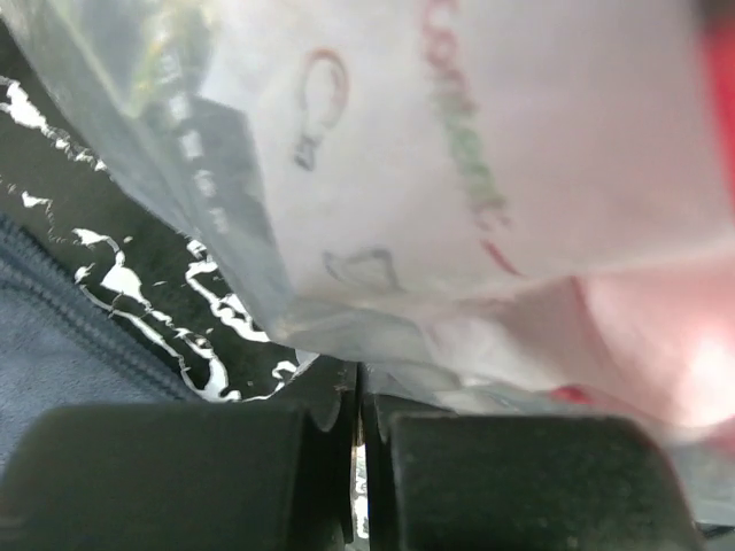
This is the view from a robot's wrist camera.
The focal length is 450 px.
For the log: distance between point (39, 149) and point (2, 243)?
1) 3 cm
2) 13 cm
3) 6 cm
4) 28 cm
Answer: 3)
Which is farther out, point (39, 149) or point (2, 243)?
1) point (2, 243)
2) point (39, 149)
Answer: 2)
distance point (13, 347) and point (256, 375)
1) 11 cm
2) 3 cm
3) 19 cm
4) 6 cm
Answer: 1)
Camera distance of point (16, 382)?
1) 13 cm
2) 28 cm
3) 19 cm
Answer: 3)
